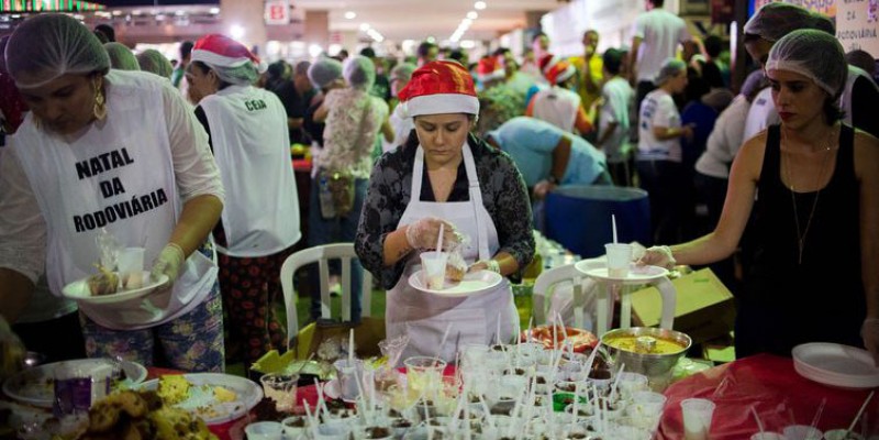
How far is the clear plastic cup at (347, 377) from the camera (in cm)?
222.1
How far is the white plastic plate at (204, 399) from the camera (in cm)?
222.7
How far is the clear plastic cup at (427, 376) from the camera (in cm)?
212.5
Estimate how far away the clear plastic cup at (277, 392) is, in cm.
217.6
